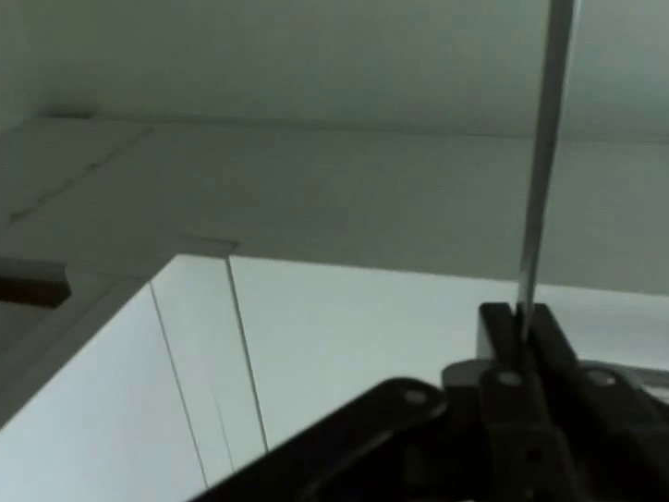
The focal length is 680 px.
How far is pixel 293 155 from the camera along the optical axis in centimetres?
57.2

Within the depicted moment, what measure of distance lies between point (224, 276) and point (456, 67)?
0.348m

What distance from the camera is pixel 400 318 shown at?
0.397m

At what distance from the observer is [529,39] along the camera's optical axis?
610mm

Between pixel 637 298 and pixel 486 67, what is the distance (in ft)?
1.176

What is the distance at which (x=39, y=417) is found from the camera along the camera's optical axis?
33.2 centimetres

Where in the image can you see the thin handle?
[555,97]

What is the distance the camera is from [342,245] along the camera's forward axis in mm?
410

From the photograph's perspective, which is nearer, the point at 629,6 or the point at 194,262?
the point at 194,262

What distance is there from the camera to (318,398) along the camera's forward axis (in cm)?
45.5

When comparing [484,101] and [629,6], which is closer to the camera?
[629,6]

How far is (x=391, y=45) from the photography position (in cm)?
65.0

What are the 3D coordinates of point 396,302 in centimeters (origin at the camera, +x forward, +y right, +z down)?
(39.2, 3.7, 3.0)

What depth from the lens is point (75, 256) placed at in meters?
0.455

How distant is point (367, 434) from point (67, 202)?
1.596 ft

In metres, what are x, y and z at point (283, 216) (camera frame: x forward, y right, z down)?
(0.463, -0.034, -0.023)

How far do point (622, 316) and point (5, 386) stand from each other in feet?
1.005

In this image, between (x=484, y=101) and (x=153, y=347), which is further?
(x=484, y=101)
